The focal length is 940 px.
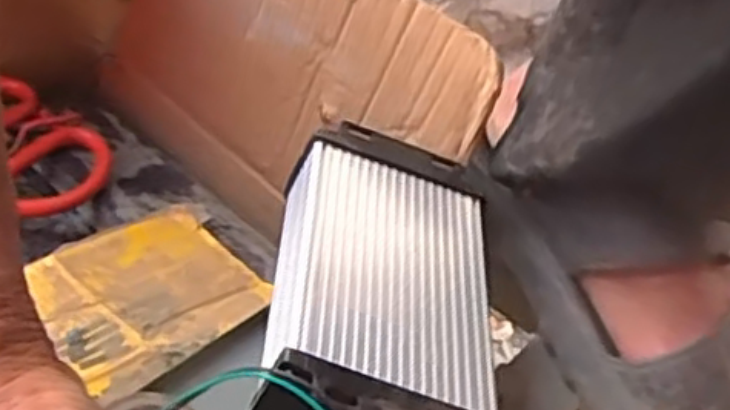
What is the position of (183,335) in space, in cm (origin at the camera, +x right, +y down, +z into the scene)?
(-8.5, 6.1, 42.9)

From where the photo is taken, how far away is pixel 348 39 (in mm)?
498

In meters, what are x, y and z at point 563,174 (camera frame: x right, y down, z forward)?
(0.082, -0.012, 0.428)

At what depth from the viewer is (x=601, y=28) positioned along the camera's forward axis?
0.395 meters

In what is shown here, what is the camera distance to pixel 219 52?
1.822 ft

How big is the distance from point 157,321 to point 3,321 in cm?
16.8

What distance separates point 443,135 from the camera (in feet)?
1.585

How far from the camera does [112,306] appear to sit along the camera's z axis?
434mm

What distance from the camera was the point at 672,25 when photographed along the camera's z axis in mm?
349

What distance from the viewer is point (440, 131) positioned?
1.588 ft

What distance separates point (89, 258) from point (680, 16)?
0.908 ft

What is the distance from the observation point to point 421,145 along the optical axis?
488 mm

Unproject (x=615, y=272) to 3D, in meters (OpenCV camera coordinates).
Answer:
(0.114, 0.033, 0.469)

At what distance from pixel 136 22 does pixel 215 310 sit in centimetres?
23.8

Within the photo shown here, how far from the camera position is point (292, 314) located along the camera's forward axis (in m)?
0.397
